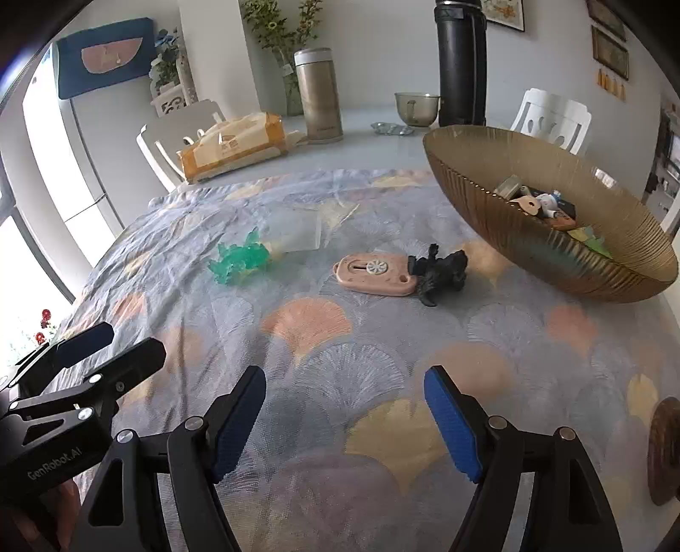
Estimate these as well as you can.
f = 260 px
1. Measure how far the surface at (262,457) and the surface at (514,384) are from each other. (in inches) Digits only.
5.5
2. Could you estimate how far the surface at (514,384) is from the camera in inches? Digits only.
4.7
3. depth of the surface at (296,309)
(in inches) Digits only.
6.7
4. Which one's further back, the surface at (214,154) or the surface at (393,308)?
surface at (214,154)
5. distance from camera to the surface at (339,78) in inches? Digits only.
27.3
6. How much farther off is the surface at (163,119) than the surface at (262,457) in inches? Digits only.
12.7
